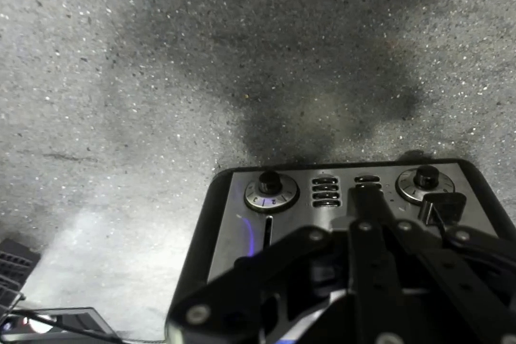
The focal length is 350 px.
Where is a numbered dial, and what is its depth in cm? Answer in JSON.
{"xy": [416, 184], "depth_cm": 32.3}
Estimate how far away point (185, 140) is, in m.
0.347
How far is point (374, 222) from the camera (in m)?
0.130
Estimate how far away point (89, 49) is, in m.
0.288
